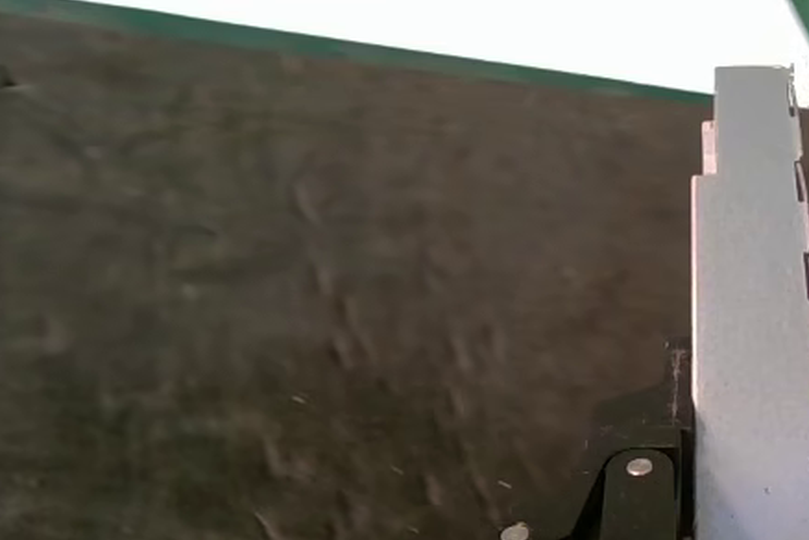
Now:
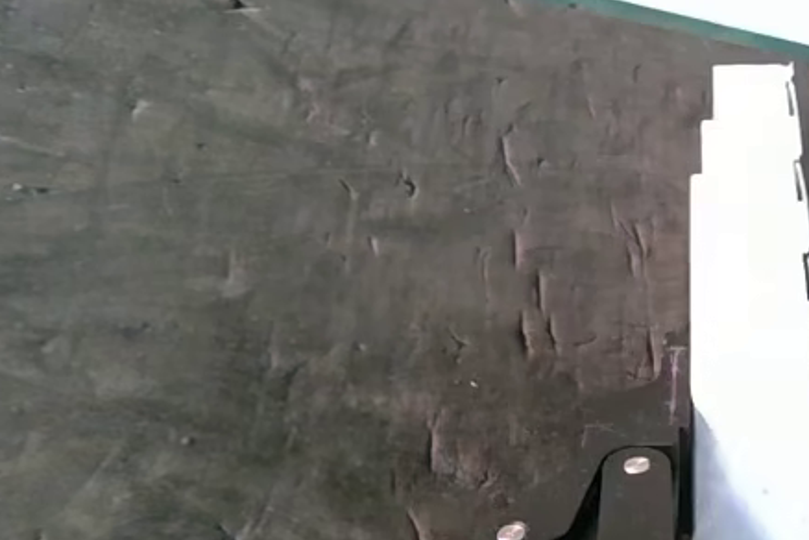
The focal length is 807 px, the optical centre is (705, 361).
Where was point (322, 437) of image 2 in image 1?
[165, 462]
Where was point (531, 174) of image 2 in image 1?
[324, 213]
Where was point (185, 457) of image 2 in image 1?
[35, 497]
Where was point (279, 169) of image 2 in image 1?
[81, 233]
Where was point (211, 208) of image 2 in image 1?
[19, 275]
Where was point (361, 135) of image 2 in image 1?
[156, 194]
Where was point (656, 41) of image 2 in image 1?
[424, 83]
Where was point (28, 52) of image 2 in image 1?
out of view
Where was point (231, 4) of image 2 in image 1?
[2, 83]
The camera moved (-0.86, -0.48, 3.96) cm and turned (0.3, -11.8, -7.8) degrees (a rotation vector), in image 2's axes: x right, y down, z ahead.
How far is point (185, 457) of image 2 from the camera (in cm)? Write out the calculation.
Match in image 1: (35, 497)
Lens distortion: too large to triangulate
Estimated depth: about 13.1 cm
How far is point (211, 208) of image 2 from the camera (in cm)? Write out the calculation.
Match in image 1: (19, 275)
Lens distortion: too large to triangulate
Estimated depth: about 15.0 cm
